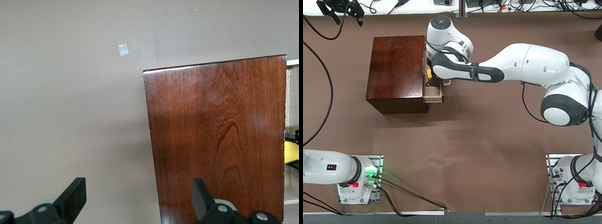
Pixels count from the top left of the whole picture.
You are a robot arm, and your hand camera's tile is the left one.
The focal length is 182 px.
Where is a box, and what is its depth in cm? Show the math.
Location: (219, 139)
Opposite edges: (151, 141), (284, 138)
Span in pixels = sqrt((284 - 151)^2 + (141 - 138)^2) = 133 px
Actual span ≈ 25.5 cm
Depth = focal length * actual span / span in pixels = 182 * 25.5 / 133 = 34.9 cm
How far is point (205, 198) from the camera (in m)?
0.116
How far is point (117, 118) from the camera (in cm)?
55.0
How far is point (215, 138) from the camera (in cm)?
34.4
